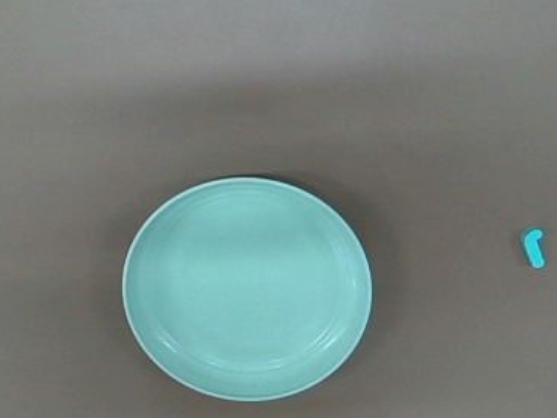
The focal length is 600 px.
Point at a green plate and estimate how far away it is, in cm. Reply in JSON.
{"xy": [247, 277], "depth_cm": 49.1}
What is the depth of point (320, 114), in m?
0.446
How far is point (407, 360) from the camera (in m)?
0.514
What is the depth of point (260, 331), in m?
0.506
